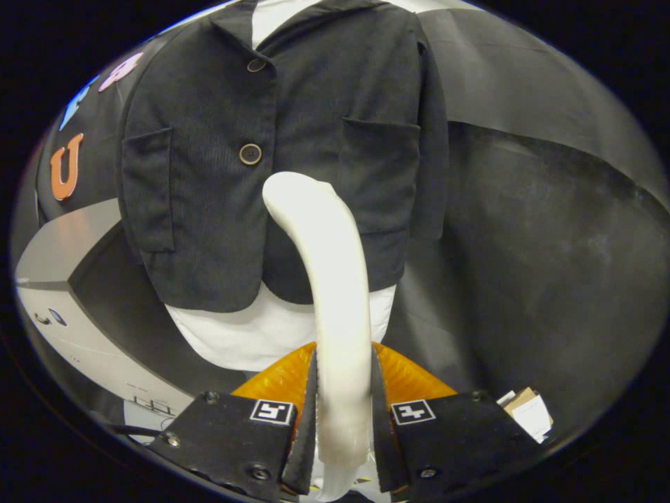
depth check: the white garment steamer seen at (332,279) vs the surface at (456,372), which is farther The surface at (456,372)
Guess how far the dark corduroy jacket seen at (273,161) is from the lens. Roughly 18.8 cm
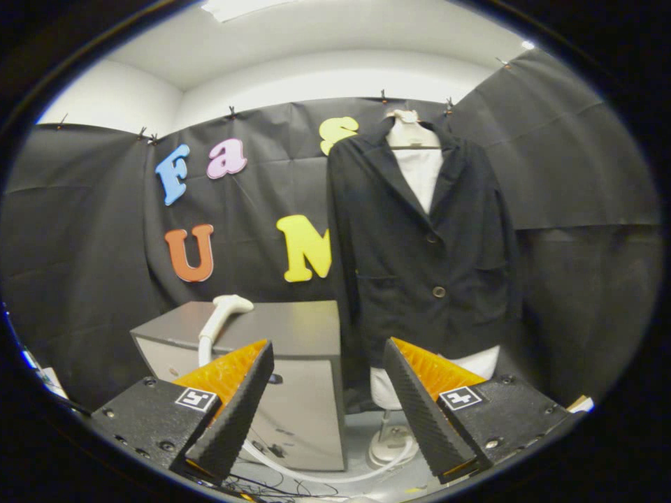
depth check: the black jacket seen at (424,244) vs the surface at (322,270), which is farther The surface at (322,270)
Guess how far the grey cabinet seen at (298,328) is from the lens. Roughly 46.4 cm
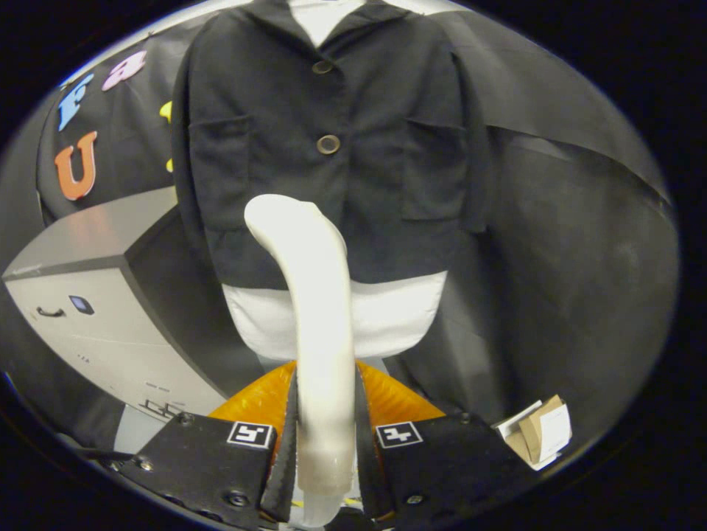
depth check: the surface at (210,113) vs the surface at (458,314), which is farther The surface at (458,314)
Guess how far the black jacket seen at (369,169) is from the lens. Roughly 24.1 cm
